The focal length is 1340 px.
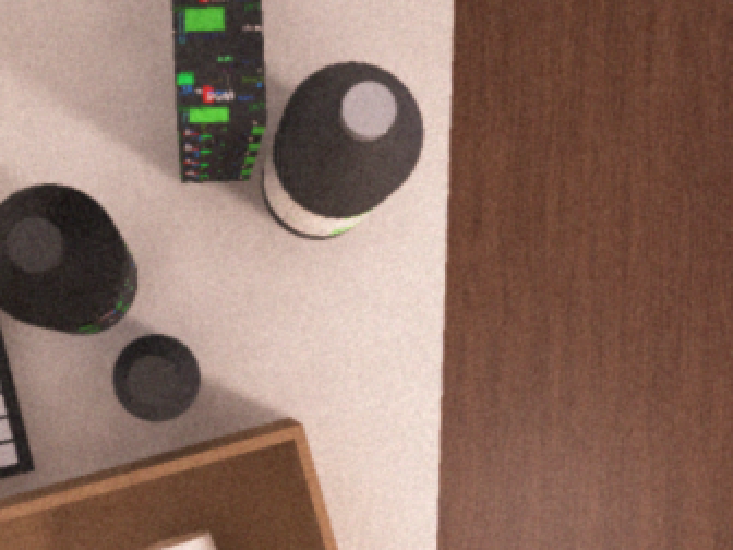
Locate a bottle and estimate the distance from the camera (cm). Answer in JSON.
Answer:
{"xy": [341, 149], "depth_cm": 77.9}

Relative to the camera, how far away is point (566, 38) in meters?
1.80

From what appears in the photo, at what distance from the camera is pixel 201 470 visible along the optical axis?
1026mm

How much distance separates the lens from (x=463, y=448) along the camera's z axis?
5.726 ft

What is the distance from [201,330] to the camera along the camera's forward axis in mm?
1036

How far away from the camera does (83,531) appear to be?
101.1 centimetres

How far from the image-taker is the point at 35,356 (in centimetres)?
101.8

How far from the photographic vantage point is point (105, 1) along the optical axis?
104.3 cm
